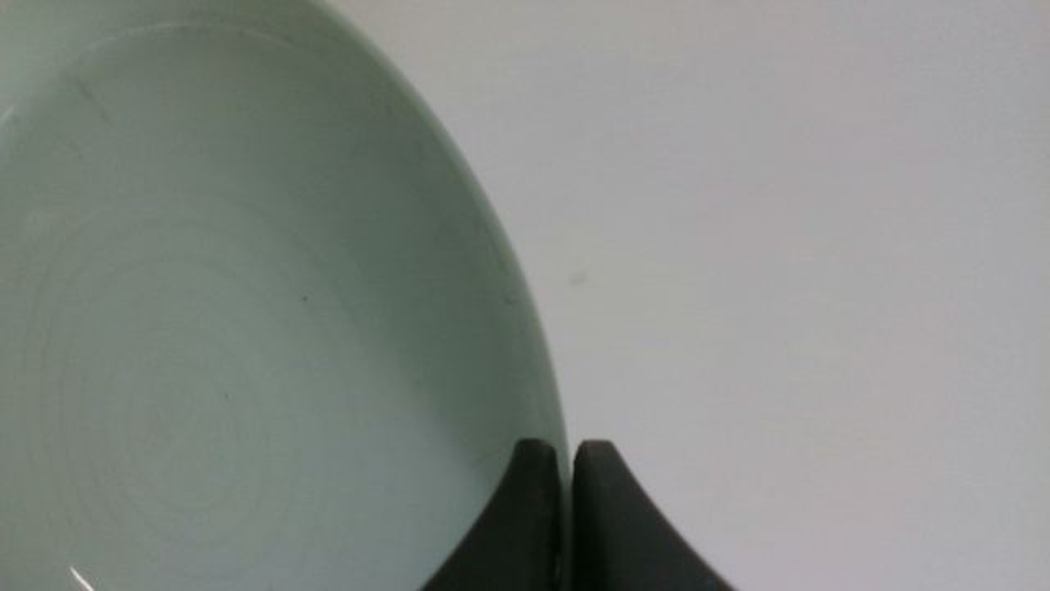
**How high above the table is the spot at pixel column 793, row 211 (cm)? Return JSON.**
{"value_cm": 0.0}

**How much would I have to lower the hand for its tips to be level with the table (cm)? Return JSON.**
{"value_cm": 14.7}

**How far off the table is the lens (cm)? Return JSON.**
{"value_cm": 26.3}

